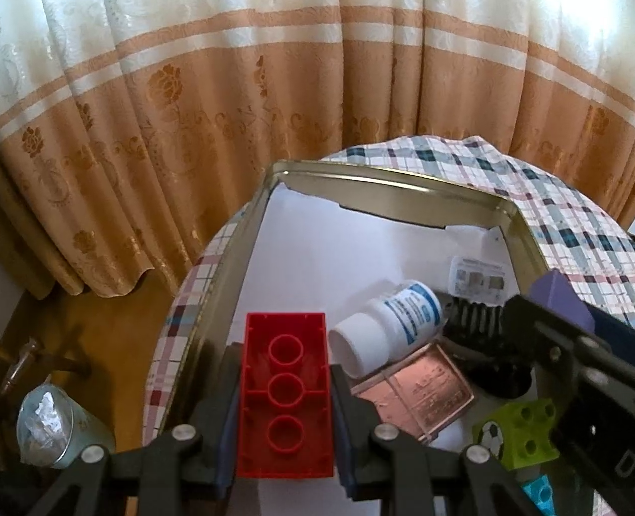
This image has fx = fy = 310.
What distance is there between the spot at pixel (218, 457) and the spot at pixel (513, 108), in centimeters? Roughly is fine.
roughly 61 centimeters

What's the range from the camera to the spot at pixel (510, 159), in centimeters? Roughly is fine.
roughly 35 centimeters

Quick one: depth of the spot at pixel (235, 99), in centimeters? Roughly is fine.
roughly 47 centimeters

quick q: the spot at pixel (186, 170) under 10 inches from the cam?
no

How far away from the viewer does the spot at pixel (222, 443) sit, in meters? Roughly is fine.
roughly 0.07 meters

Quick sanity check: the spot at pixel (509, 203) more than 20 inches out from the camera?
no

